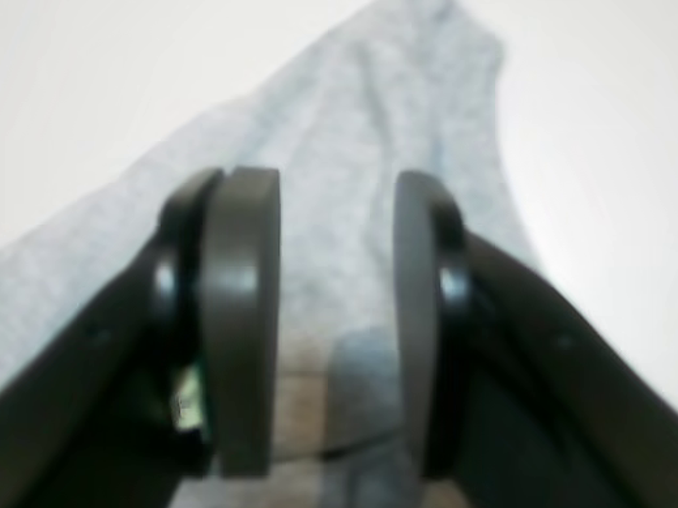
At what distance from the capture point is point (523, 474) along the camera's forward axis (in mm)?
79

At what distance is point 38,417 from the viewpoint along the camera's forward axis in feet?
0.229

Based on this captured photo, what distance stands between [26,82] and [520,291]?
0.688ft

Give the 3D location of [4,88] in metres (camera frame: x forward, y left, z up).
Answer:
(0.245, 0.114, 0.056)

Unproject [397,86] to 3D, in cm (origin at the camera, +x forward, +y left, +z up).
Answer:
(21.4, -1.7, 4.9)

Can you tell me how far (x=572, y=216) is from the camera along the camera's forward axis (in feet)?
0.660

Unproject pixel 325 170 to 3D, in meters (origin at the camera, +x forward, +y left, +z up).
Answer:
(0.214, 0.004, 0.025)

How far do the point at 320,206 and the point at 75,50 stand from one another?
4.11 inches

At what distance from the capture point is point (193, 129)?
227 millimetres

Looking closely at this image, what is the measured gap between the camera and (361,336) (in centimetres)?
18.8

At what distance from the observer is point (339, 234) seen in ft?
0.668

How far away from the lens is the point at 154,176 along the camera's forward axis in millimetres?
226

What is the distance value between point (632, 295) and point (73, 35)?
0.195m

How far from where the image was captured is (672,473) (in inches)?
2.45

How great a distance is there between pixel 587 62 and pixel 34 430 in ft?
0.609

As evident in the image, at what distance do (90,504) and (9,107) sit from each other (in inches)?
8.15

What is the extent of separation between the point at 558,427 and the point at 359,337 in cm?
11.9

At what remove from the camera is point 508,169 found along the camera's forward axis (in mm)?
207
